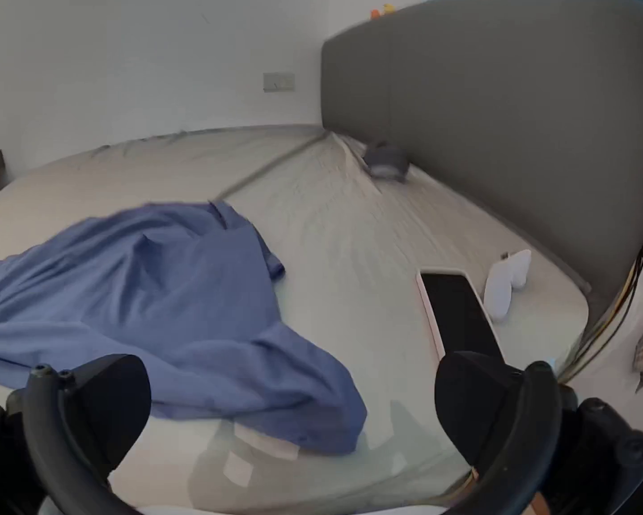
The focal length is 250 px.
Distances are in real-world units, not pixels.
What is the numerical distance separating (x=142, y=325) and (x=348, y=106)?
1.10 meters

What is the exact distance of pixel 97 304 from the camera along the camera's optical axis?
0.21 metres

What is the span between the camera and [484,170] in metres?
0.46

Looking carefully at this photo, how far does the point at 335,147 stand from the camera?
84.4 centimetres

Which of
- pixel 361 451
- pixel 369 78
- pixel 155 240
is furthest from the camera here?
pixel 369 78

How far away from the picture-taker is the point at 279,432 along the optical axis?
0.16 meters

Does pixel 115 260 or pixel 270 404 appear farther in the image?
pixel 115 260

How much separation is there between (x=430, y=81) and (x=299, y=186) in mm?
444

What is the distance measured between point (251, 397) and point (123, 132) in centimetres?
154.8

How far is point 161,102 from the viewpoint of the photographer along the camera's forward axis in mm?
994

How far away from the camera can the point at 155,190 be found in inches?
19.31

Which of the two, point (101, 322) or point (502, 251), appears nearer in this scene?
point (101, 322)

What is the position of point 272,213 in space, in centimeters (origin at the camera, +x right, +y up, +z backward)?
(-8.4, 7.6, -42.5)

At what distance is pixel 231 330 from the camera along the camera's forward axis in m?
0.22

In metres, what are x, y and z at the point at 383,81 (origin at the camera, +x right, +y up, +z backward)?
(0.221, 0.568, -0.688)

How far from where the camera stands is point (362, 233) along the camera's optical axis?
0.39 meters

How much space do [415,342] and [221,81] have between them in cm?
144.0

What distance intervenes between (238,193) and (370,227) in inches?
10.92

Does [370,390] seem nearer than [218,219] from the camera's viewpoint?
Yes

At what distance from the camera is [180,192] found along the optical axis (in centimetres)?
48.5

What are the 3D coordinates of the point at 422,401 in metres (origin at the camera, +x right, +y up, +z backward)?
(0.089, -0.124, -0.188)

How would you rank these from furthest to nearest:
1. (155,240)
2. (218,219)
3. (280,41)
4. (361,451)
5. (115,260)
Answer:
1. (280,41)
2. (218,219)
3. (155,240)
4. (115,260)
5. (361,451)

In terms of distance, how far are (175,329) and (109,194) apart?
1.743 feet
